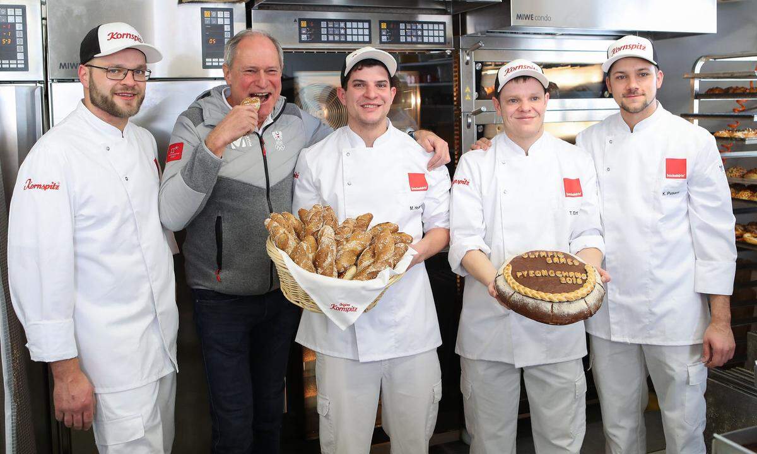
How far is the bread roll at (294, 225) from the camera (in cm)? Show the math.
Endpoints: (284, 211), (303, 237)
Physical size ≈ 10.0 cm
Size in the image = √((303 - 284)² + (237 - 211)²) = 32 px
Focal length ≈ 670 px
Distance = focal length × physical size / size in the image = 670 × 10.0 / 32 = 209.4 cm
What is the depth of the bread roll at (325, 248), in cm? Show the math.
Endpoints: (324, 225), (325, 276)
Physical size ≈ 15.0 cm
Size in the image = √((325 - 324)² + (276 - 225)²) = 51 px
Distance = focal length × physical size / size in the image = 670 × 15.0 / 51 = 197.1 cm
